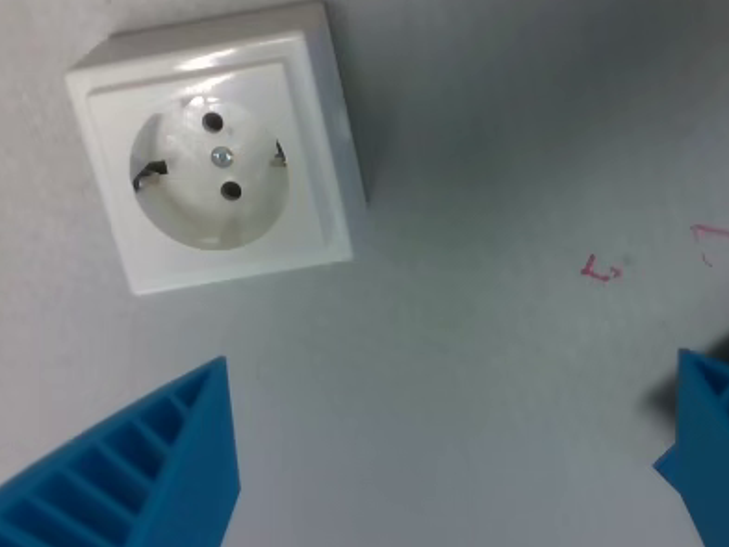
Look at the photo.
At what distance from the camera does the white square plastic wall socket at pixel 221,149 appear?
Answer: 0.299 meters
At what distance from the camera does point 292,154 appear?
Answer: 0.285 meters
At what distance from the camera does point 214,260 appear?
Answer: 0.298 meters
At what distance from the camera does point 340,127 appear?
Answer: 0.307 meters
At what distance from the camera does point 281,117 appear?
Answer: 0.282 meters
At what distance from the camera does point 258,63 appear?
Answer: 0.277 meters
